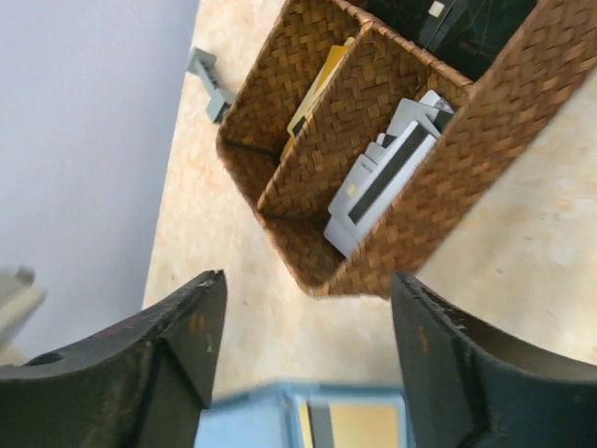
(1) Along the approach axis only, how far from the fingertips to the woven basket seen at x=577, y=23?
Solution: The woven basket seen at x=577, y=23: 11.3 cm.
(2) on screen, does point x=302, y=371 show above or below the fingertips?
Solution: Point x=302, y=371 appears below the fingertips in the image.
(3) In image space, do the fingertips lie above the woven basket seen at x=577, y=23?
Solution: No.
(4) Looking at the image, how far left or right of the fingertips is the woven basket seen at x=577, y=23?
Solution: 12.6 cm to the right, roughly.
